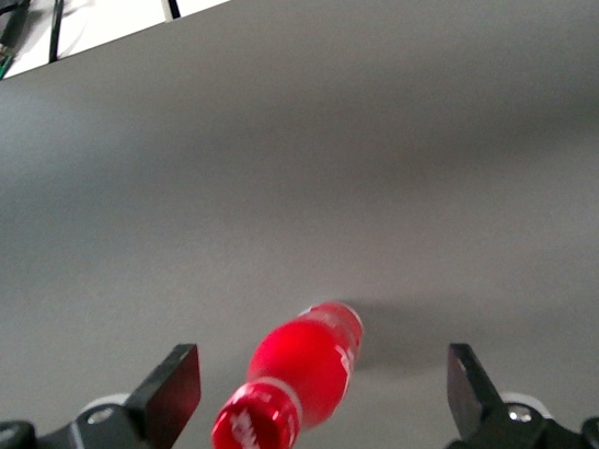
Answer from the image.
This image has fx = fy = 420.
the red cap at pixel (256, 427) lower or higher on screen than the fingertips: Lower.
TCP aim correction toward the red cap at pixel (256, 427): Left by 2.1 cm and down by 2.1 cm.
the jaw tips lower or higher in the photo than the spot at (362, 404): Higher.
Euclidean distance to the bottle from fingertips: 3.6 cm.
